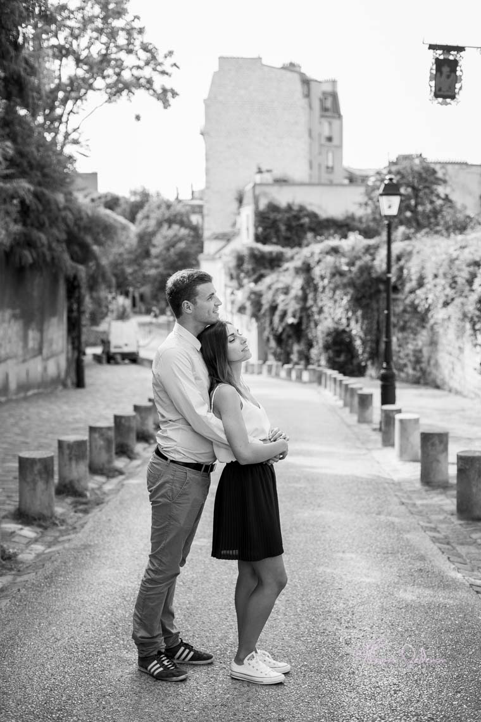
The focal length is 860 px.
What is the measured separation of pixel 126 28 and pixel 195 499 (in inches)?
601

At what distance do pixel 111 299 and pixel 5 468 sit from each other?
26.6 m

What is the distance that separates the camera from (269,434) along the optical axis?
4027mm

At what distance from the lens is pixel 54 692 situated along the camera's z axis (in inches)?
153

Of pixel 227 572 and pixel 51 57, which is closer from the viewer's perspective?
pixel 227 572

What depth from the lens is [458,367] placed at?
21.1m

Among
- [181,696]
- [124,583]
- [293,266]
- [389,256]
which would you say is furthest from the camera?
[293,266]

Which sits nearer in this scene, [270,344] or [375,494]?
[375,494]

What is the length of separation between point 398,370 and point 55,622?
2255 centimetres

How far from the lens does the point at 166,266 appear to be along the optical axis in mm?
78250

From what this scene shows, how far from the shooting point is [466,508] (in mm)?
7633

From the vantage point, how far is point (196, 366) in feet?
13.1

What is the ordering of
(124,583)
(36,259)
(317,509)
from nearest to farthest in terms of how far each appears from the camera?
(124,583), (317,509), (36,259)

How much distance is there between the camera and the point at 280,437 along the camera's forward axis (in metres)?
4.04

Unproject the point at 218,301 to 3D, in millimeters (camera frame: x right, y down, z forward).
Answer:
(-104, -284, 4074)

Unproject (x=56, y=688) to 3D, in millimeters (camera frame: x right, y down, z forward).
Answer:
(-848, 1503, 3941)

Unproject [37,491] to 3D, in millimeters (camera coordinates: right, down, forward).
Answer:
(-1765, 1128, 7438)

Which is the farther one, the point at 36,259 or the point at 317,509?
the point at 36,259

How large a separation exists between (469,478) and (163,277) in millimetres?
71657

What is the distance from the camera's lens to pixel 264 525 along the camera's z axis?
3924 millimetres

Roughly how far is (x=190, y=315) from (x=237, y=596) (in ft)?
4.46

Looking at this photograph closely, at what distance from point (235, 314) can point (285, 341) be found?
1172 centimetres

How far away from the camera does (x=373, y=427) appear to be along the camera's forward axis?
48.0 ft
